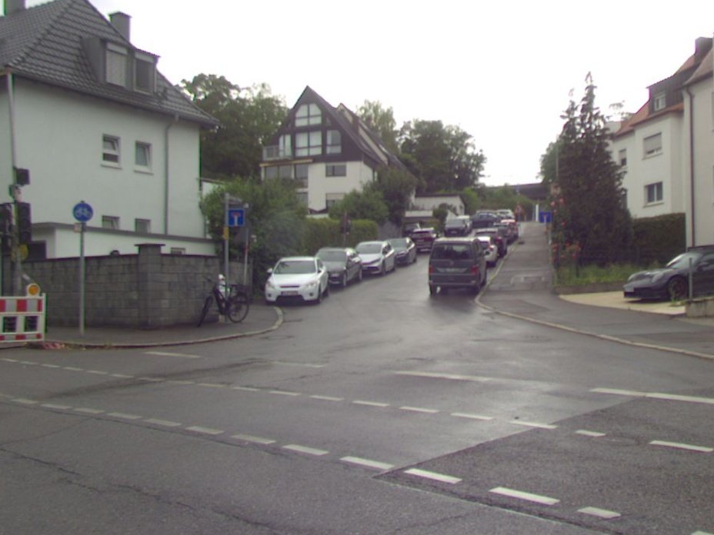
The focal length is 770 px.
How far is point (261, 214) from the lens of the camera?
2846 cm

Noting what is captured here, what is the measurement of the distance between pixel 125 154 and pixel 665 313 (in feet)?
66.3

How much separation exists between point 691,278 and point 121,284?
529 inches

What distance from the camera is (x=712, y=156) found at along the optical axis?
3084 centimetres

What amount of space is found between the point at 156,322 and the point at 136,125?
1359cm

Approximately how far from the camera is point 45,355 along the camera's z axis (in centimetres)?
1482

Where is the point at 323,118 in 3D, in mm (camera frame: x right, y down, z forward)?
(-2898, -13065, 69758)

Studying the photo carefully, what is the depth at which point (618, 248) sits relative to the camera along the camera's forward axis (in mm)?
30519

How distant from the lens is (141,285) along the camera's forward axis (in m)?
18.2

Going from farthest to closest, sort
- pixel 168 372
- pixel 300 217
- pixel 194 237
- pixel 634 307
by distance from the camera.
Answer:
pixel 194 237 → pixel 300 217 → pixel 634 307 → pixel 168 372

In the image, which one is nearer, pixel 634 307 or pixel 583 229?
pixel 634 307

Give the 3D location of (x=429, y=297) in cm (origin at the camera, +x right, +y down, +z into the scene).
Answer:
(267, 108, 2770)

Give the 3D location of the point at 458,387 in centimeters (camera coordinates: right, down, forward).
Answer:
(126, 143, 934)

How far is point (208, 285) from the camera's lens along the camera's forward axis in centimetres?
1947

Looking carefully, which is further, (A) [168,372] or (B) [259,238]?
(B) [259,238]

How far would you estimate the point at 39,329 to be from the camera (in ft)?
61.4

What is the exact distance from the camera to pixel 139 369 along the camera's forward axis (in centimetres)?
1244

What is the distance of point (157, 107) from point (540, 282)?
16.4 metres

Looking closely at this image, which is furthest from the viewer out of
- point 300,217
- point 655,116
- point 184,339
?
point 655,116

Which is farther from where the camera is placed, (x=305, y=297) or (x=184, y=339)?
(x=305, y=297)

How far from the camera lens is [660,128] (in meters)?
43.6

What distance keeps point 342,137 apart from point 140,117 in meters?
40.5

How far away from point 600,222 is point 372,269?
10539 mm
